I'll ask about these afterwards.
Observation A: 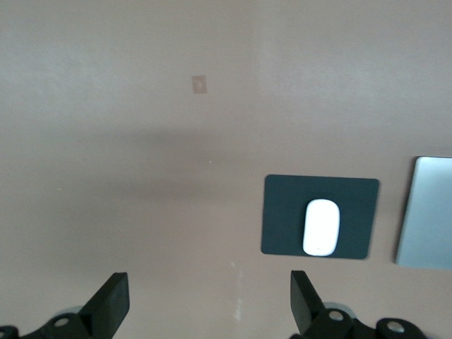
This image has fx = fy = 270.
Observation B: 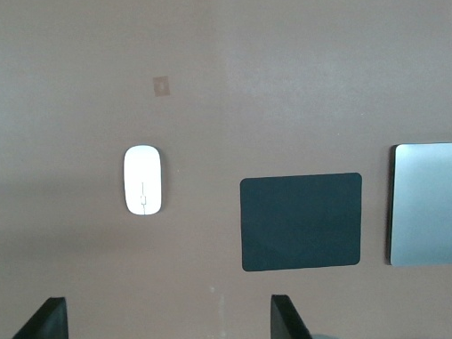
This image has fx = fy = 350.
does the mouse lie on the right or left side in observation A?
right

